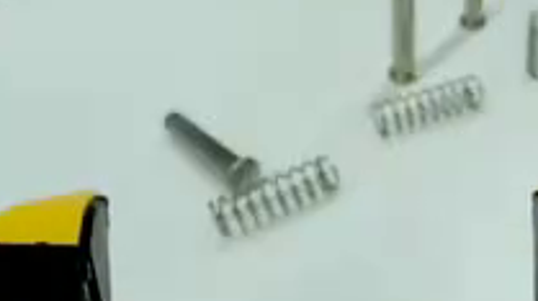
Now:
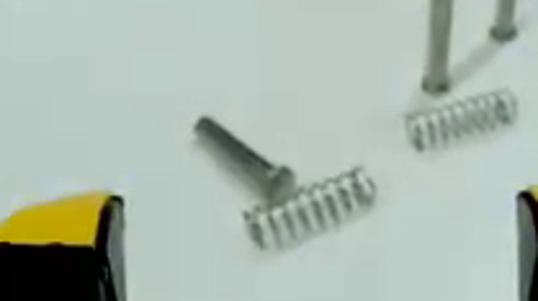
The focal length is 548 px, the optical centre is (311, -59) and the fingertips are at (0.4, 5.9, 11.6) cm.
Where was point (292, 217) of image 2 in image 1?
[256, 206]
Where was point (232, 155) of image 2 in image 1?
[200, 148]
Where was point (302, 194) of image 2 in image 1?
[266, 183]
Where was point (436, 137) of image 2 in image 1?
[402, 125]
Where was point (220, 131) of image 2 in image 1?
[188, 125]
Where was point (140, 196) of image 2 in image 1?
[118, 194]
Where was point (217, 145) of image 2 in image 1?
[185, 138]
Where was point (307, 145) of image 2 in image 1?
[273, 136]
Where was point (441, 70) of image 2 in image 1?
[408, 59]
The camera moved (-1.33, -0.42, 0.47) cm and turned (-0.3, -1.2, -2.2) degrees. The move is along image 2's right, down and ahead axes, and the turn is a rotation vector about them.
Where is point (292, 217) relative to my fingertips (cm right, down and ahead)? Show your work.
Match in image 1: (256, 206)
Lens distortion: too large to triangulate
Estimated depth ≈ 19.3 cm
Right of the camera ≈ -0.7 cm
Down from the camera ≈ 10.7 cm
From the fingertips = (right, down, depth) − fingertips = (-0.7, 10.7, 19.3) − (0.4, 5.9, 11.6) = (-1.1, 4.8, 7.7) cm
If I closed now, would that point be between the fingertips? no
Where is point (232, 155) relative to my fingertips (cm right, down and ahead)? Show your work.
Match in image 1: (200, 148)
Lens distortion: too large to triangulate
Estimated depth ≈ 21.9 cm
Right of the camera ≈ -3.3 cm
Down from the camera ≈ 9.1 cm
From the fingertips = (right, down, depth) − fingertips = (-3.3, 9.1, 21.9) − (0.4, 5.9, 11.6) = (-3.7, 3.2, 10.3) cm
If I closed now, would that point be between the fingertips? no
